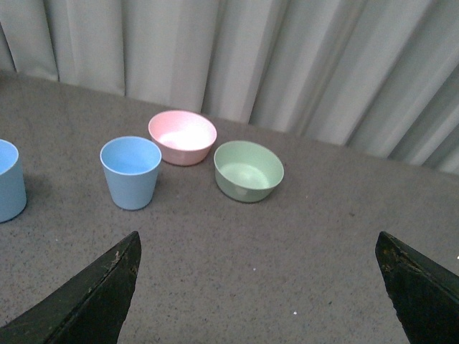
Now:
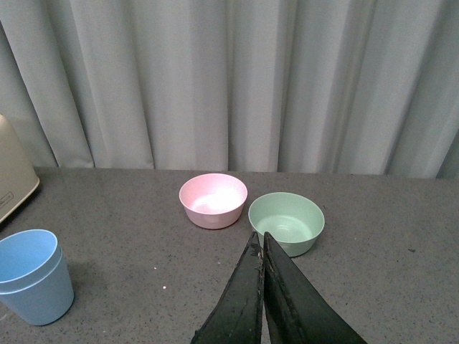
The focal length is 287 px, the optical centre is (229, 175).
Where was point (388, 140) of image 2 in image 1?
[356, 114]
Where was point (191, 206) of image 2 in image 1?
[158, 139]
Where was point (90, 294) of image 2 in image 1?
[44, 205]
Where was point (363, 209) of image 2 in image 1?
[320, 173]
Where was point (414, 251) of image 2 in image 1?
[353, 215]
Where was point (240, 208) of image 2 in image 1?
[206, 150]
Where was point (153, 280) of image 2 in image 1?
[111, 202]
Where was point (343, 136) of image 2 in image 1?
[317, 102]
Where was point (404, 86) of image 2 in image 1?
[384, 64]
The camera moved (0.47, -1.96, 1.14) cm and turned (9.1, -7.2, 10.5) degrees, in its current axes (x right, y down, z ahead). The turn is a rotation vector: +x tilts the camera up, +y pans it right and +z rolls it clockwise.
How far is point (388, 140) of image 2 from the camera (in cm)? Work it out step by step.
Match in image 1: (356, 114)
Lens distortion: small
Without the rotation = (356, 114) rotated by (-9.1, 7.2, -10.5) degrees = (387, 132)
Disparity in y = 132 - 140 = -8 px, too small to triangulate
Depth ≈ 60.8 cm
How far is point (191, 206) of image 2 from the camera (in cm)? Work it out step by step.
Match in image 1: (158, 139)
Lens distortion: small
Without the rotation = (158, 139) rotated by (-9.1, 7.2, -10.5) degrees = (194, 195)
Disparity in y = 195 - 206 = -11 px
Pixels from centre = 195 - 175 = 20 px
Depth = (focal length × move down - pixels from centre × move ahead) / disparity = (287 × (-1.96) - 20 × 1.14) / (-11) = (-562.52 - 22.8) / (-11) = -585.32 / (-11) = 53.2 cm
